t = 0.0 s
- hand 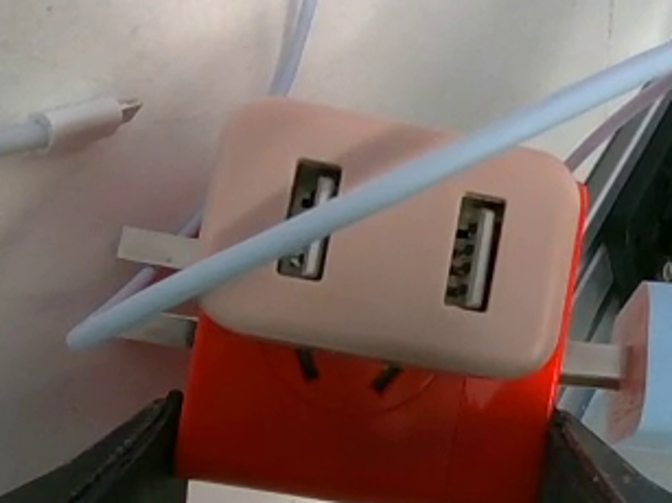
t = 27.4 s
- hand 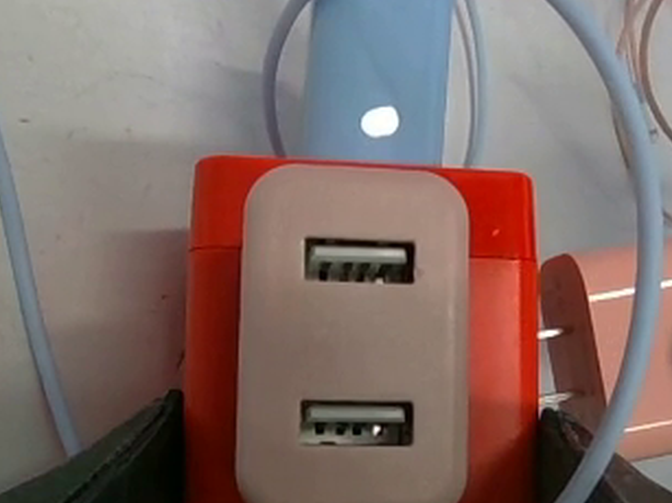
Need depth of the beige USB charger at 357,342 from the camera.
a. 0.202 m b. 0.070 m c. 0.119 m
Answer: c
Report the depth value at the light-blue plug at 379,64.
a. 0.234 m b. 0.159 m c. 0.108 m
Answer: b
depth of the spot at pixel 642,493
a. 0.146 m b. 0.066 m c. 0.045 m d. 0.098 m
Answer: d
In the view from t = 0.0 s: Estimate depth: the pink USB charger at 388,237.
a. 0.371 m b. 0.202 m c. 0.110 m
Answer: c
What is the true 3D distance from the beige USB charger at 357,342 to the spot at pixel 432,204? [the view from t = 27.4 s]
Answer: 0.022 m
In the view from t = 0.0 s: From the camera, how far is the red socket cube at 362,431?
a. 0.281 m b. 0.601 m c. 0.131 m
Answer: c
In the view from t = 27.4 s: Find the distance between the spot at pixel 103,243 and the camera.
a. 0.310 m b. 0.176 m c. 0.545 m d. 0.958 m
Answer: b
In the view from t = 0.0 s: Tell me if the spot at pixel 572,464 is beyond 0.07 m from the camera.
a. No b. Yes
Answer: b
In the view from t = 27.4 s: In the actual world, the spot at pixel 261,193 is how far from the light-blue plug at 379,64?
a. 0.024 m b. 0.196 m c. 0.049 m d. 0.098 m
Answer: c
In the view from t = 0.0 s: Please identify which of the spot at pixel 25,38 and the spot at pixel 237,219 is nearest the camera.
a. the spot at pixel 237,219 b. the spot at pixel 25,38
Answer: a
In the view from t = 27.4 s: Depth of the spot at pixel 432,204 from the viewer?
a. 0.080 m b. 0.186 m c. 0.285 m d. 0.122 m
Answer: d
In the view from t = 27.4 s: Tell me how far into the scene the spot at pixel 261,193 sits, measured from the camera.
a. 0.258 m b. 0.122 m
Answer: b
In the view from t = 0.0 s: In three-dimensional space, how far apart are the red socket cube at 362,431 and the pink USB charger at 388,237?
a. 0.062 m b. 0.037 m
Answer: b
